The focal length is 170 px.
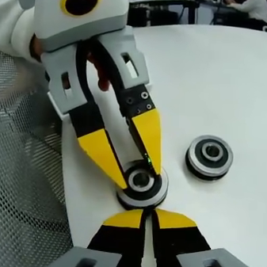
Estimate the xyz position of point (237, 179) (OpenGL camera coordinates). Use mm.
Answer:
(97, -45, -132)

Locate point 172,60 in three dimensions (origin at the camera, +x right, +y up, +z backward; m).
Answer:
(0.075, 0.142, -0.296)

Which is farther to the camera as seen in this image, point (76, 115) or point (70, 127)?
point (70, 127)

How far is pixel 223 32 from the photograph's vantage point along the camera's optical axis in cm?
46.2

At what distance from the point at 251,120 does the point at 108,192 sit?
19.0 centimetres

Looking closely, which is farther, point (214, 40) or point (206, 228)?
point (214, 40)

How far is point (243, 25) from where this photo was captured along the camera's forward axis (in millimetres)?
1366

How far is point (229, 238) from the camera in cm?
9.9

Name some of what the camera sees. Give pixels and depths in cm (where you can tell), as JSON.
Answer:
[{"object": "small round metal wheel", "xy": [141, 184], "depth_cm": 12.3}, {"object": "black rubber ring", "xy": [193, 161]}]

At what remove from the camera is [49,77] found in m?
0.122

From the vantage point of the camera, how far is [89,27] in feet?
0.361

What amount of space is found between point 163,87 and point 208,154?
0.442 ft

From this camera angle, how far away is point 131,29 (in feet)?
0.433

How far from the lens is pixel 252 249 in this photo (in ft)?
0.284

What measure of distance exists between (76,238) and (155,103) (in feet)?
0.585

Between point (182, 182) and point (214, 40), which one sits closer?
point (182, 182)

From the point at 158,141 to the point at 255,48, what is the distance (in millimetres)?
495

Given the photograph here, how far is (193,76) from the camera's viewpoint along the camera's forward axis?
0.252 m
